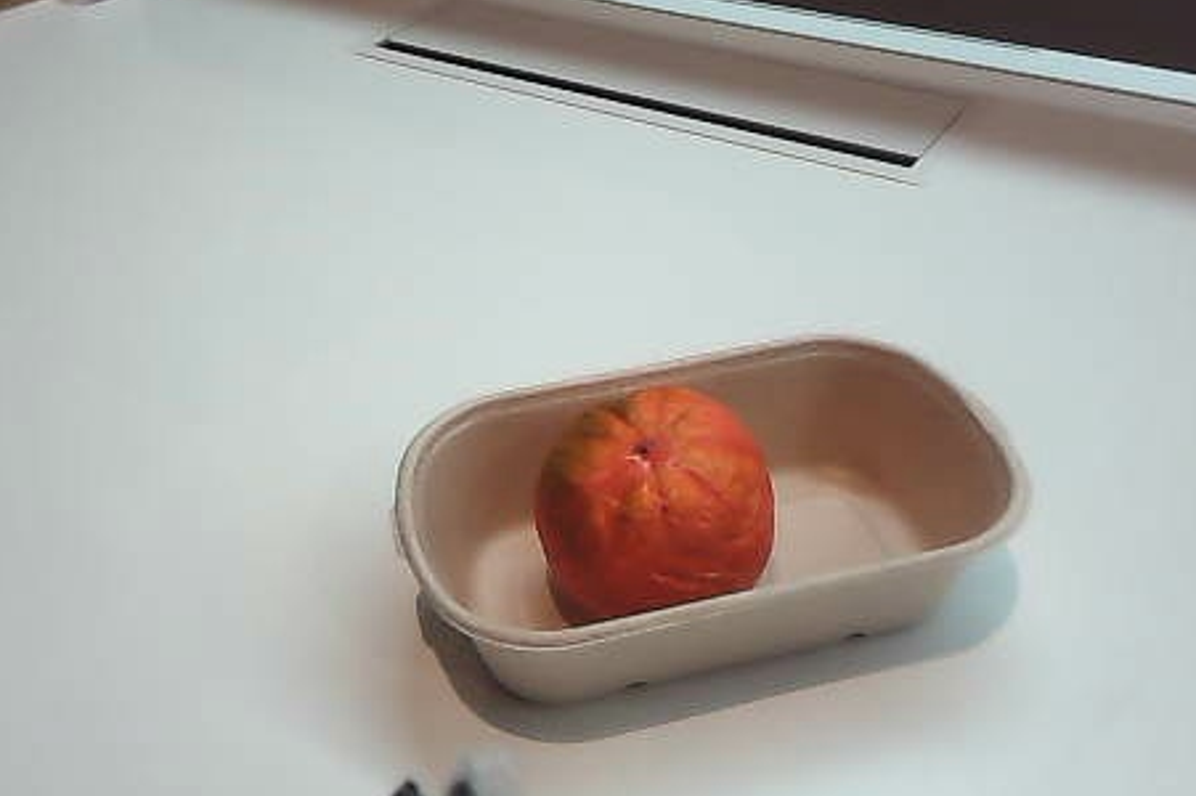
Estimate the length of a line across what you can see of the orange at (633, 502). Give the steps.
Physical size ≈ 7.3 cm
Opposite edges: (533, 524), (769, 473)
Apparent size = √((769 − 533)² + (524 − 473)²) = 241 px
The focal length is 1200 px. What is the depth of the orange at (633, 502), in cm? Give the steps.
Depth = focal length × physical size / apparent size = 1200 × 7.3 / 241 = 36.3 cm
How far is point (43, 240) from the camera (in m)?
0.62
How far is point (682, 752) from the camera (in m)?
0.35
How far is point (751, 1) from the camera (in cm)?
78.7
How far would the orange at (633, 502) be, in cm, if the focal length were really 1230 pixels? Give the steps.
Depth = focal length × physical size / apparent size = 1230 × 7.3 / 241 = 37.3 cm
